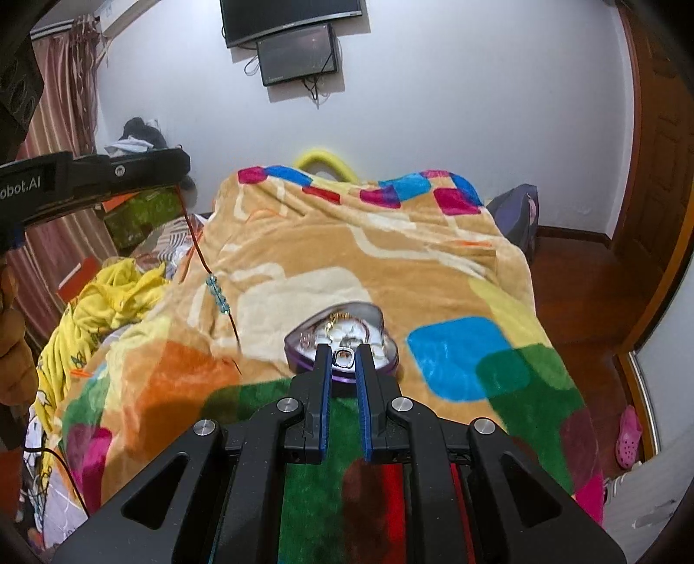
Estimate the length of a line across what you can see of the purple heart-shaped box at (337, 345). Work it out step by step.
Real span ≈ 9.4 cm
Edge pixels: (285, 356), (387, 335)
Span in pixels = √((387 - 285)² + (356 - 335)²) = 104 px
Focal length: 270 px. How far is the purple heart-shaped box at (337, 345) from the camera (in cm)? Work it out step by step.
Depth = focal length · real span / span in pixels = 270 · 9.4 / 104 = 24.4 cm
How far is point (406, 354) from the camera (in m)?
0.248
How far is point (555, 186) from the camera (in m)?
1.139
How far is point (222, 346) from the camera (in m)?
0.277
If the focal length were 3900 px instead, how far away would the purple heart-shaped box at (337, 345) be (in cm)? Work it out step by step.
Depth = focal length · real span / span in pixels = 3900 · 9.4 / 104 = 352.5 cm
